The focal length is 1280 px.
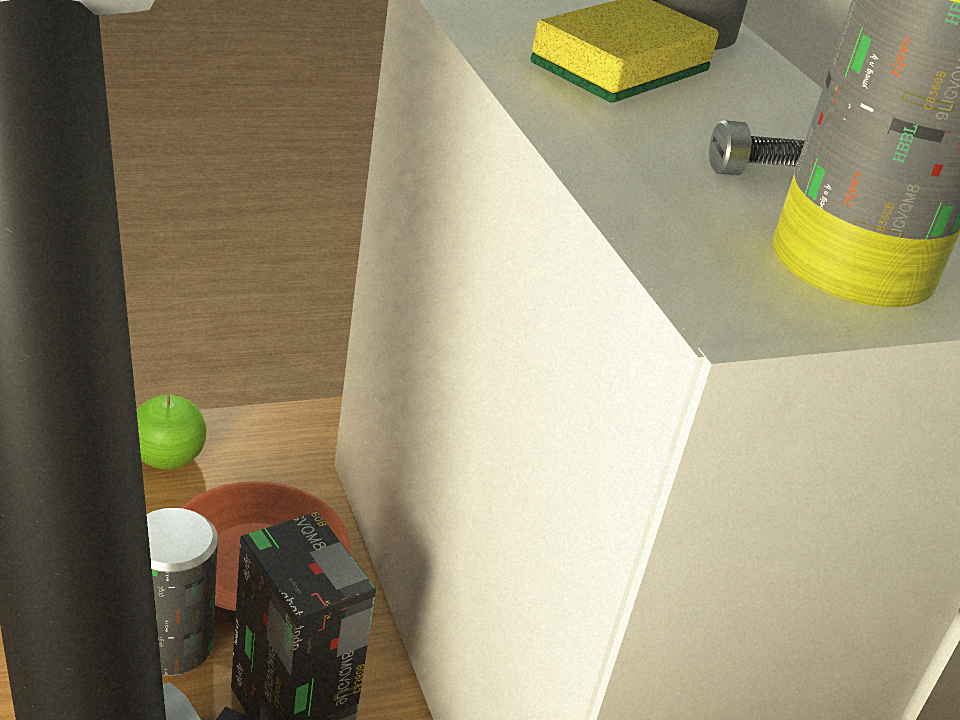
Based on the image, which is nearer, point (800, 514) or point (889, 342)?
point (889, 342)

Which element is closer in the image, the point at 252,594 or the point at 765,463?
the point at 765,463

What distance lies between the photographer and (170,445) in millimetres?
1135

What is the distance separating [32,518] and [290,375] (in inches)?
77.73

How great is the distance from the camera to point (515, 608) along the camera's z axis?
0.81 m

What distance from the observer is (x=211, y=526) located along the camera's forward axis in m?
0.95

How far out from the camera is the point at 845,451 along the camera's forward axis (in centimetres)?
65.0

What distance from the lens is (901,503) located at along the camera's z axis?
0.70 m

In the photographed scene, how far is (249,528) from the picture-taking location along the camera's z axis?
1123mm

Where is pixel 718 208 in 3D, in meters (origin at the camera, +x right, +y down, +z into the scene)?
(0.131, -0.083, 0.702)

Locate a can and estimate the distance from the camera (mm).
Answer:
(183, 586), 929 mm

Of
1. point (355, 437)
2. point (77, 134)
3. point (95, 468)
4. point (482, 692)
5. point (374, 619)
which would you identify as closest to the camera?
point (77, 134)

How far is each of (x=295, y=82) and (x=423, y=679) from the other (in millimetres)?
2929

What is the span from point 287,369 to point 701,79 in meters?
1.84

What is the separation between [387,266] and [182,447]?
11.03 inches

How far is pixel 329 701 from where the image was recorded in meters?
0.92

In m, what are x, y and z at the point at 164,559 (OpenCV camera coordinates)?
(-0.227, 0.144, 0.919)

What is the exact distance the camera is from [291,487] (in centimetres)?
114.7

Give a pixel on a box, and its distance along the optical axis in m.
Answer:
(300, 623), 0.845 m
